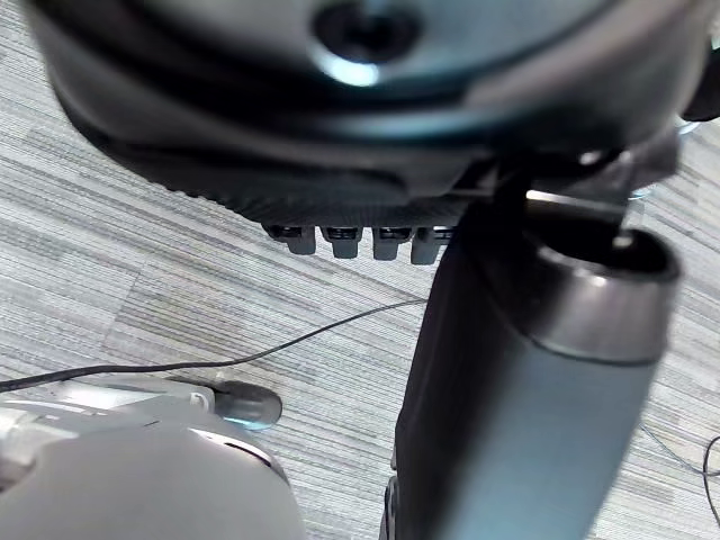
Could you tell me how far apart point (x=242, y=374) and point (x=356, y=432) really are in centimeters? Format: JSON Answer: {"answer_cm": 21.9}
What is the distance between the camera and point (x=212, y=248) in centimeters? Format: JSON Answer: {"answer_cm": 55.4}
How much more depth does point (x=668, y=393) have than point (x=286, y=325) in centimeters? Format: JSON Answer: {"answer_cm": 19.2}
Tell me how far into the scene point (x=111, y=259) sits, measured from the camera. I need it in centimeters. Format: JSON Answer: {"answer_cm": 52.2}
